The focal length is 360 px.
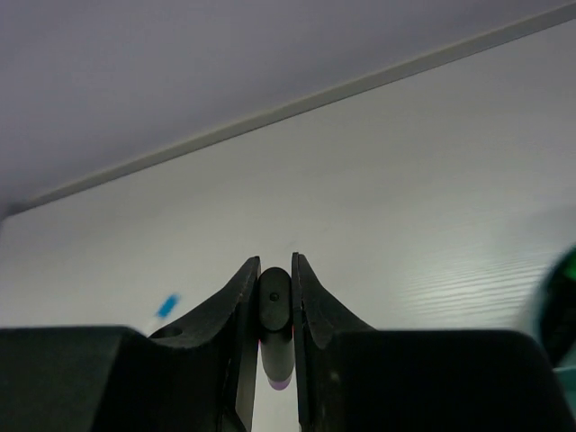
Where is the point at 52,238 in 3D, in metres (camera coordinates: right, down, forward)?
(-0.428, 0.037, 0.635)

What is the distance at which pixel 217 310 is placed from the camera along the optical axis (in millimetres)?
90

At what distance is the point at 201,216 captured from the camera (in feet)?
1.653

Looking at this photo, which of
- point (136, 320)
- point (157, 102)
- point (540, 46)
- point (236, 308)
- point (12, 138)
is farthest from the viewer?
point (12, 138)

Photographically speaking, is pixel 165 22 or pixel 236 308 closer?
pixel 236 308

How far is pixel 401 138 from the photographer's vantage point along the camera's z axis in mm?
418

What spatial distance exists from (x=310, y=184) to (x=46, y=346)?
42.0 cm

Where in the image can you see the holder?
(564, 297)

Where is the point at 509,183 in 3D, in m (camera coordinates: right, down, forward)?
(0.217, -0.035, 0.348)

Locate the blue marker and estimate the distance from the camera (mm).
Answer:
[165, 306], 460 mm

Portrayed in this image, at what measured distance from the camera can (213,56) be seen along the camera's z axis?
0.455 metres

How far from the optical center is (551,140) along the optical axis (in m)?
0.347

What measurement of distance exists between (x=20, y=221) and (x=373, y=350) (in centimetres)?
86.5

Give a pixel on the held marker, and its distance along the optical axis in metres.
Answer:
(274, 310), 0.110 metres

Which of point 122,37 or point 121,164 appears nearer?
point 122,37

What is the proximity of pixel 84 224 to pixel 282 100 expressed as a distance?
40.3 cm

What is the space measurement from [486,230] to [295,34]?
31.2cm

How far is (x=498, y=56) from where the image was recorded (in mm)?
407

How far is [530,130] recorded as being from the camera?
1.179ft

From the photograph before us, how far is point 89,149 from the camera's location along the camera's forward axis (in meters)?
0.616
